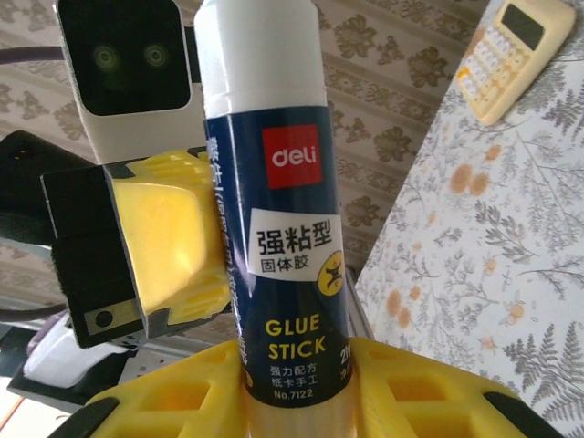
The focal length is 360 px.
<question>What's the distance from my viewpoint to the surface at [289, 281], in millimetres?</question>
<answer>Approx. 64 mm</answer>
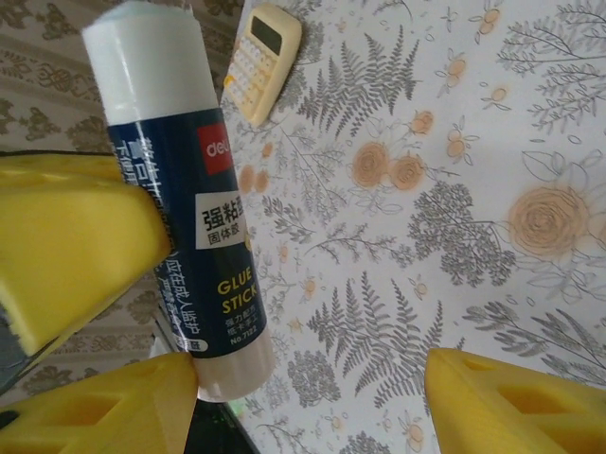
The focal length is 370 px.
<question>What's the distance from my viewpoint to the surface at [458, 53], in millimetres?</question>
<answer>Approx. 266 mm</answer>
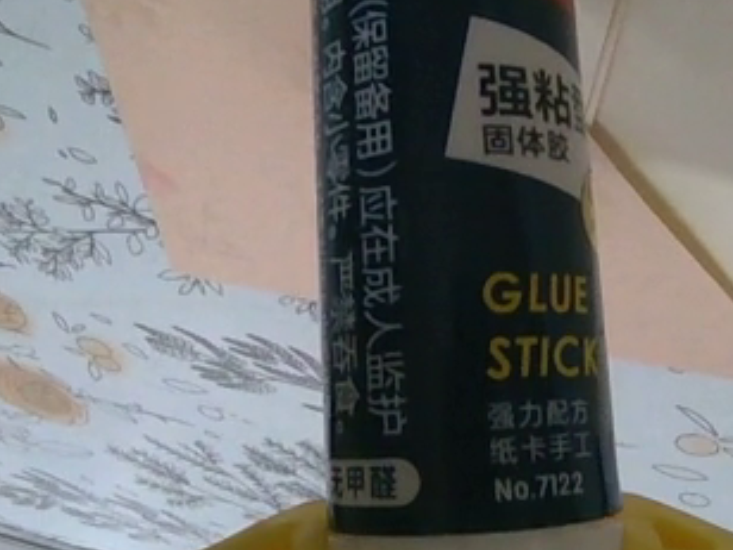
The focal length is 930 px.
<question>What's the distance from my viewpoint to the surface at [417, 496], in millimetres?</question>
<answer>Approx. 76 mm</answer>
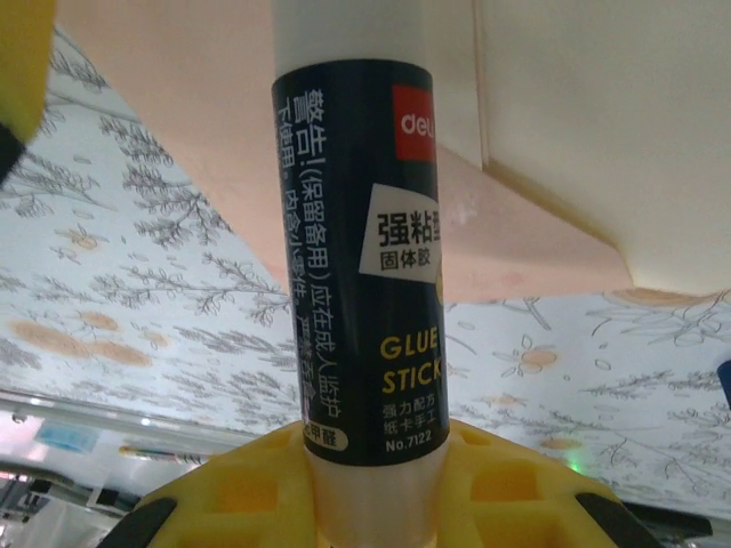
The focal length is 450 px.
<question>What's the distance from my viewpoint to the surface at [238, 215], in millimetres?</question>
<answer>Approx. 131 mm</answer>
